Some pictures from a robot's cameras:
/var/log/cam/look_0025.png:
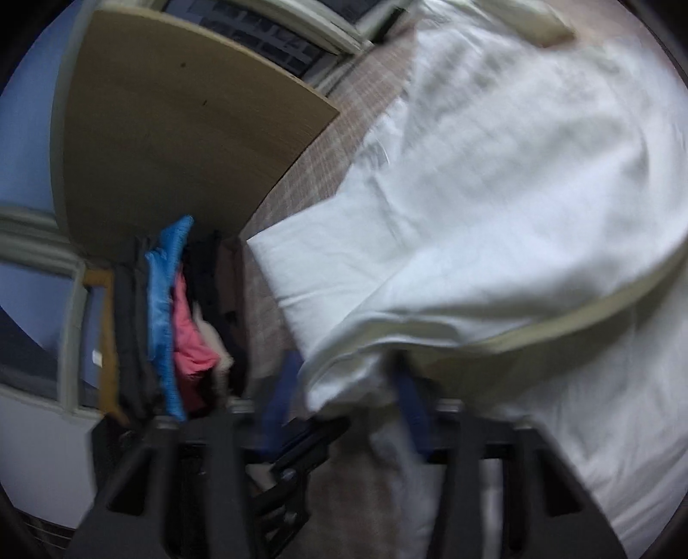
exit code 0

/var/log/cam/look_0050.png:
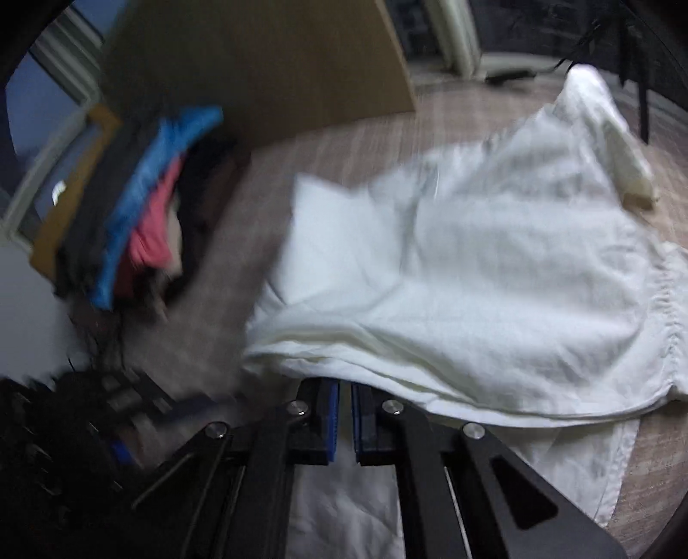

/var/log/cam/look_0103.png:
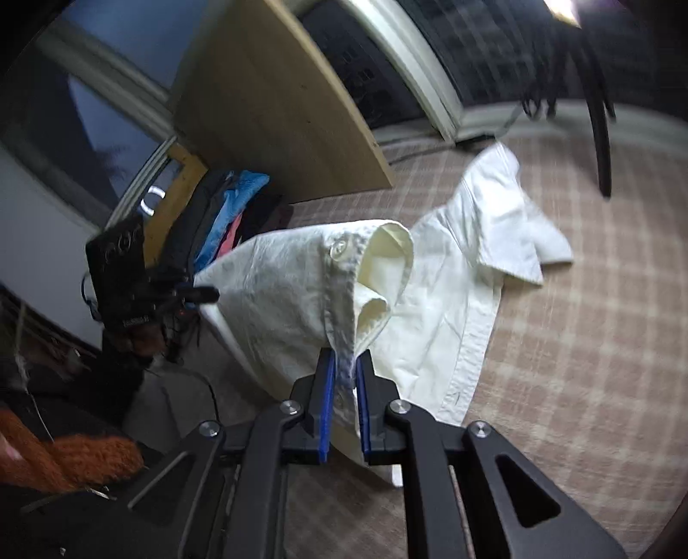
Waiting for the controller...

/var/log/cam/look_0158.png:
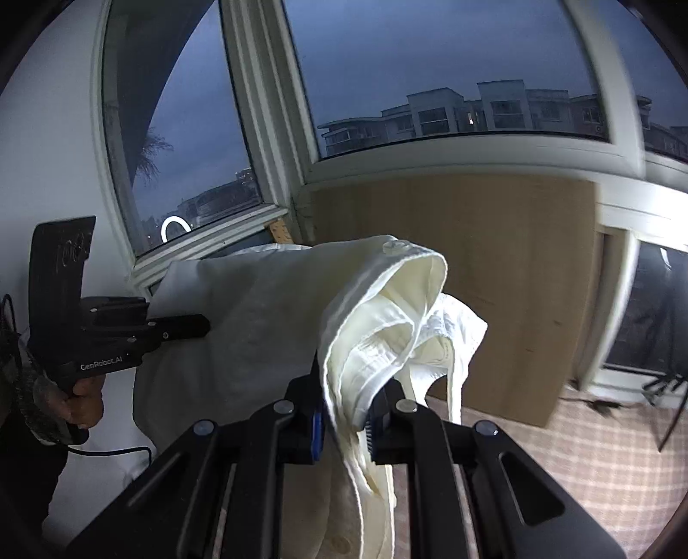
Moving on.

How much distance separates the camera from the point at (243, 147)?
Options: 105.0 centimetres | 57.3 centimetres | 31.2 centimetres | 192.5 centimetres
57.3 centimetres
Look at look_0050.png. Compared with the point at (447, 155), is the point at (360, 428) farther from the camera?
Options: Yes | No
No
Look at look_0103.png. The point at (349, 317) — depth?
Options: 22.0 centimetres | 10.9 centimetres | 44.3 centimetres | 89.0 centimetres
10.9 centimetres
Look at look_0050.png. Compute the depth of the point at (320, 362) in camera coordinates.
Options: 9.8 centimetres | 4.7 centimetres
9.8 centimetres
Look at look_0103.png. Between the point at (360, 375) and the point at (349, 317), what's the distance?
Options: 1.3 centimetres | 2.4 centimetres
2.4 centimetres
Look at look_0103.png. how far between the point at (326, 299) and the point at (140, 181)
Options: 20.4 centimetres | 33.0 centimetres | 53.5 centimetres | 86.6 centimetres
86.6 centimetres
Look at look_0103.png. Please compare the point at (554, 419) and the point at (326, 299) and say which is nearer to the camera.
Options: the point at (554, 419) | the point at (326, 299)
the point at (326, 299)
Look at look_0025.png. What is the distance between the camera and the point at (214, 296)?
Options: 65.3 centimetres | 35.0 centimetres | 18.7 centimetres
35.0 centimetres
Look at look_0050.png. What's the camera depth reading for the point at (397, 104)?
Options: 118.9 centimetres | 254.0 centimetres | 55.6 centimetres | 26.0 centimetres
26.0 centimetres
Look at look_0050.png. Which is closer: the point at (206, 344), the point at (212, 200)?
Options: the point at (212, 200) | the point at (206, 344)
the point at (206, 344)
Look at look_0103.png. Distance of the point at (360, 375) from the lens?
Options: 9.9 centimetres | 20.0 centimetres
9.9 centimetres
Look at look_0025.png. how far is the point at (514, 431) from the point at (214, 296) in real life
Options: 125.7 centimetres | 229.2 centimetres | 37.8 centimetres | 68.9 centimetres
37.8 centimetres
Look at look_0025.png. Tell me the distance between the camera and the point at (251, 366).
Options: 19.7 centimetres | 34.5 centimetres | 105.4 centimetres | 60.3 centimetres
34.5 centimetres
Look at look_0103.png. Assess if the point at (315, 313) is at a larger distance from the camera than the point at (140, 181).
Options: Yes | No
No
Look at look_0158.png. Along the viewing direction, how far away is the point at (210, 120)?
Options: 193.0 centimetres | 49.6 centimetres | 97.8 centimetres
49.6 centimetres
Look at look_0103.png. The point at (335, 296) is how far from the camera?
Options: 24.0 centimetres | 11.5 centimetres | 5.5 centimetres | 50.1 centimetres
11.5 centimetres
